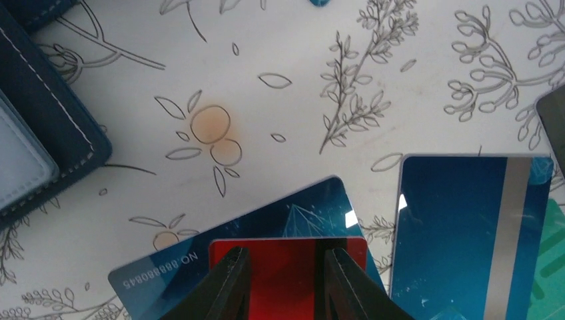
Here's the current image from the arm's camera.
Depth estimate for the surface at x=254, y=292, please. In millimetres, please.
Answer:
Around 99 mm.
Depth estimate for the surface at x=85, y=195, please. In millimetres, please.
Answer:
Around 92 mm.
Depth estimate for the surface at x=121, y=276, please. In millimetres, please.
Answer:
Around 97 mm.
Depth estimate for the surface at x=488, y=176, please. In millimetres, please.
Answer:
Around 99 mm.
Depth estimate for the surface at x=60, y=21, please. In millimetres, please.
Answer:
Around 82 mm.
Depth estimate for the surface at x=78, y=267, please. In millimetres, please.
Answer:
Around 96 mm.
